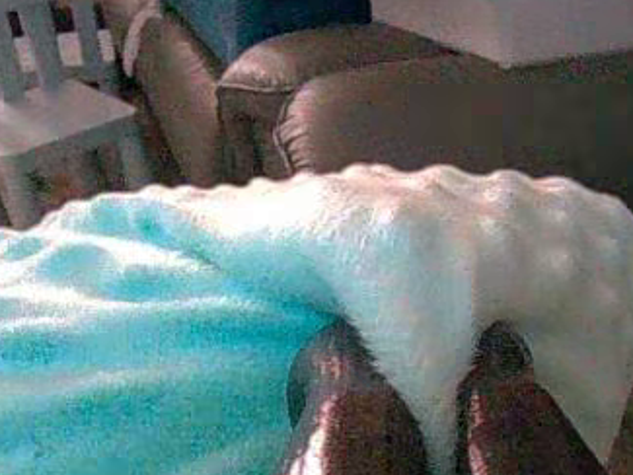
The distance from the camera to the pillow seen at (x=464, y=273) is 9.4 centimetres.
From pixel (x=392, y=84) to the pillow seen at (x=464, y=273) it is 74.7 centimetres.
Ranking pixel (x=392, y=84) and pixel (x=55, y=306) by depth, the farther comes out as pixel (x=392, y=84).
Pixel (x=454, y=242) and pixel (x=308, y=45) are 88.4 centimetres apart.
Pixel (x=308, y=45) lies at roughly 95.5 centimetres from the camera.
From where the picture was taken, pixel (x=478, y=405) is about 7.3 centimetres away.
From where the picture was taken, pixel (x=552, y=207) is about 14.4 centimetres away.
